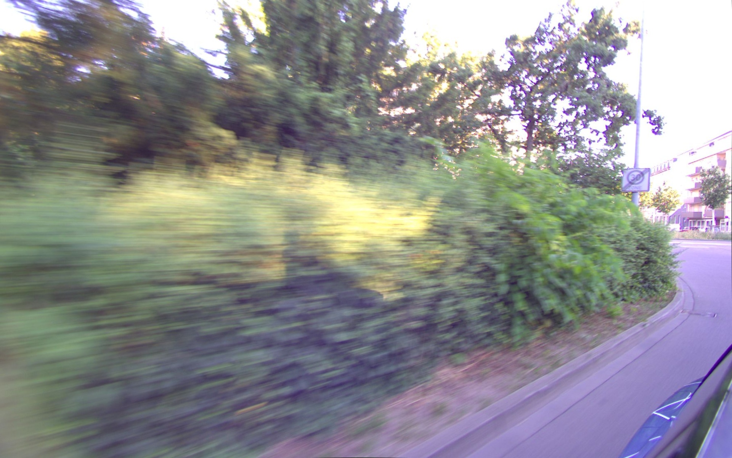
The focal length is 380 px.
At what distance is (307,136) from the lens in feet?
21.5

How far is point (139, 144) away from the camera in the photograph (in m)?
5.87

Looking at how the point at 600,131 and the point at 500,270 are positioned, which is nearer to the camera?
the point at 500,270

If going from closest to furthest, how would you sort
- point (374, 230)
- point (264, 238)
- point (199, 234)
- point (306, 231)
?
point (199, 234), point (264, 238), point (306, 231), point (374, 230)

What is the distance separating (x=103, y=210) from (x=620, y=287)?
317 inches

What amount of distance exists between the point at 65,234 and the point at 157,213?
0.45 meters

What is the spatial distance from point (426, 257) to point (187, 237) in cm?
187

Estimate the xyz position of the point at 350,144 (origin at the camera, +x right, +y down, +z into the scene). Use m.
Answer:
(-0.18, -1.30, 6.44)

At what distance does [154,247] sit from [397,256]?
5.83 ft

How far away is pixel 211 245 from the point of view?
204 centimetres

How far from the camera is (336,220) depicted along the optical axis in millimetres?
2721

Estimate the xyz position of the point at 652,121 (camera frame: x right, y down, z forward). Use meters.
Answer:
(10.04, -3.43, 13.05)

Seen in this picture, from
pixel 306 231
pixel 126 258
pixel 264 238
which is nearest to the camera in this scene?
pixel 126 258

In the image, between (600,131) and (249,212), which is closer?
(249,212)

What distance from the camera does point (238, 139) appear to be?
19.3ft

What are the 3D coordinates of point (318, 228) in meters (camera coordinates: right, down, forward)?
(-0.28, 0.02, 2.51)

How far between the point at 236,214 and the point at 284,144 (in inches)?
174

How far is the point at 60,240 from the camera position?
61.3 inches

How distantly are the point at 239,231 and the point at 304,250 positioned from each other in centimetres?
54

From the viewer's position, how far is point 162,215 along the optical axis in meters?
2.09

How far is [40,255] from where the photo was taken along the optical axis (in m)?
1.59

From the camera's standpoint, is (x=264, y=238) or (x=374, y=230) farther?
(x=374, y=230)

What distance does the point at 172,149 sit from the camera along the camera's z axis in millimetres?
5635
